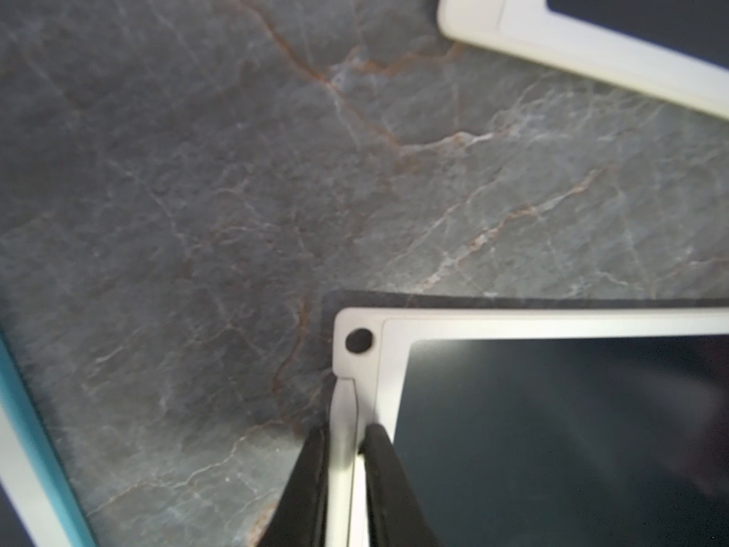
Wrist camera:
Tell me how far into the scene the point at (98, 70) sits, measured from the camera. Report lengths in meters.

0.056 m.

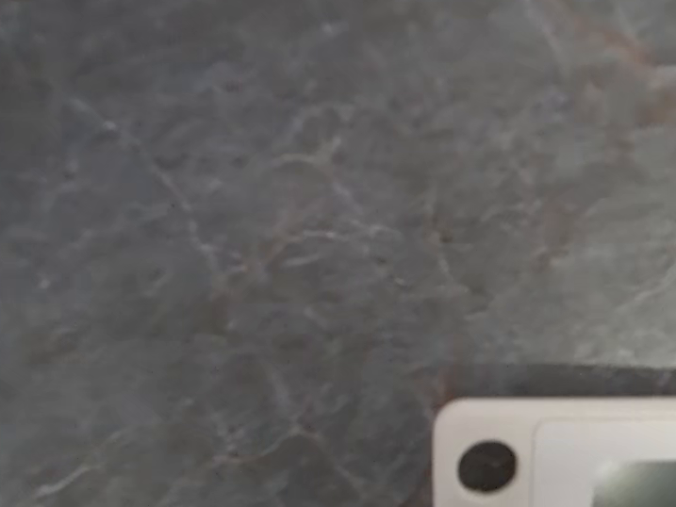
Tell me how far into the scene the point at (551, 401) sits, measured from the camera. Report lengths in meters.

0.078 m.

